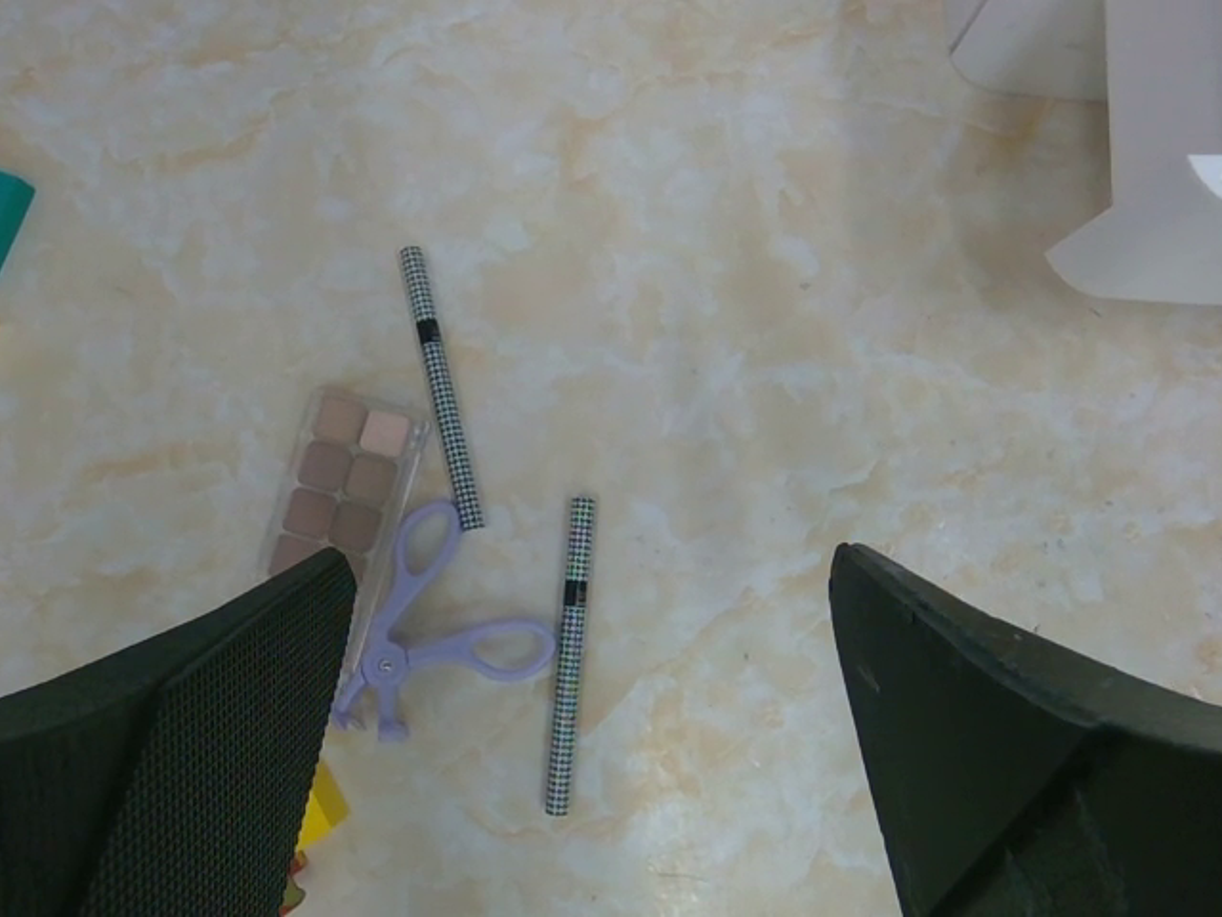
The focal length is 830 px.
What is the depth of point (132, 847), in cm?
7.8
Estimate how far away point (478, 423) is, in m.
0.363
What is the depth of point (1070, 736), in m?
0.074
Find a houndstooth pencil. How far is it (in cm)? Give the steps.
Location: (411, 256)
Edges: (408, 246), (473, 527)
Size in the image = √((473 − 408)² + (527 − 246)²) = 288 px
True size ≈ 13.0 cm
Depth = focal length × true size ÷ size in the image = 830 × 13.0 ÷ 288 = 37.5 cm
